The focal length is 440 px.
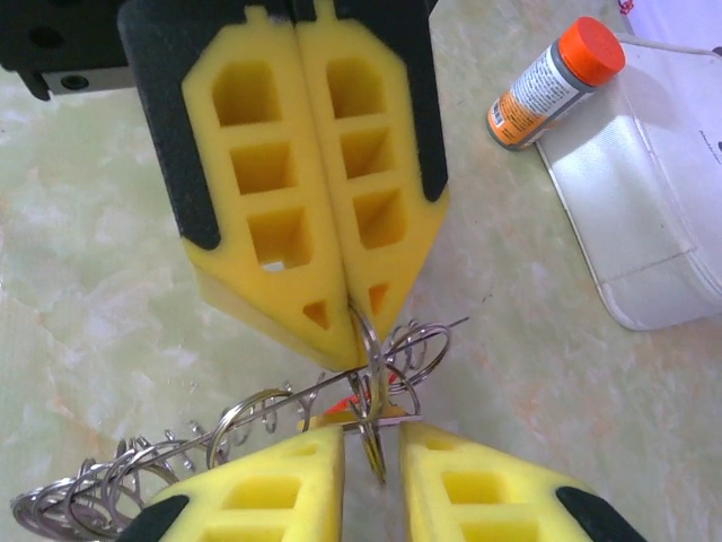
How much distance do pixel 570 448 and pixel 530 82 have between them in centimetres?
29.2

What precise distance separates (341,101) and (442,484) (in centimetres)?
6.9

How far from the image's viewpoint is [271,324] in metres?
0.08

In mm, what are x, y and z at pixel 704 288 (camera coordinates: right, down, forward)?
(256, 13, 327)

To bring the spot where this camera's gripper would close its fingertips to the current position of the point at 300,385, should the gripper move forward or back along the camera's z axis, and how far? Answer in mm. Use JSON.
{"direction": "forward", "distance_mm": 167}

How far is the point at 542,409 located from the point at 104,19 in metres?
0.34

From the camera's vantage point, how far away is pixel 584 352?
1.195 ft

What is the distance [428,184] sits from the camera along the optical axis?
8.4 cm

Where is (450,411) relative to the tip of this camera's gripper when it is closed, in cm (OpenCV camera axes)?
(5.6, 5.7, 20.2)

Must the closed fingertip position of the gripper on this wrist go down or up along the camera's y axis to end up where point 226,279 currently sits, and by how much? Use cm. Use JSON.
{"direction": "up", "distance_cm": 3.5}

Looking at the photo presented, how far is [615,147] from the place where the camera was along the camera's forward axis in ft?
1.19

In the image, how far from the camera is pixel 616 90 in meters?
0.36

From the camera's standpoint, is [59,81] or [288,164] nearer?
[288,164]

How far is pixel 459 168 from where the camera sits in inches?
14.91

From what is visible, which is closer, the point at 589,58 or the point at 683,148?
the point at 589,58

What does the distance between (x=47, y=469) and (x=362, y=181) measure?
218 mm

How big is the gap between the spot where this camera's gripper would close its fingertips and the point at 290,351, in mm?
178

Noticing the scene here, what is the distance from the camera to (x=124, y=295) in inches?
9.39

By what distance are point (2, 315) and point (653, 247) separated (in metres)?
0.43

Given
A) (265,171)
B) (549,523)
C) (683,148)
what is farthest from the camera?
(683,148)

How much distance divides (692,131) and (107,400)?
483 mm

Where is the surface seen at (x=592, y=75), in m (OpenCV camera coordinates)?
(0.173, -0.149, 0.330)

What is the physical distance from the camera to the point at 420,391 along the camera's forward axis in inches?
11.46

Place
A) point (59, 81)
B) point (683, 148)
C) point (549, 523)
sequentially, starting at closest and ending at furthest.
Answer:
point (549, 523)
point (59, 81)
point (683, 148)

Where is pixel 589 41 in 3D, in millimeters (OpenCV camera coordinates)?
(169, -172, 325)

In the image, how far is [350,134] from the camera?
3.03 inches

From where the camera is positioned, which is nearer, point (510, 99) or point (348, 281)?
point (348, 281)
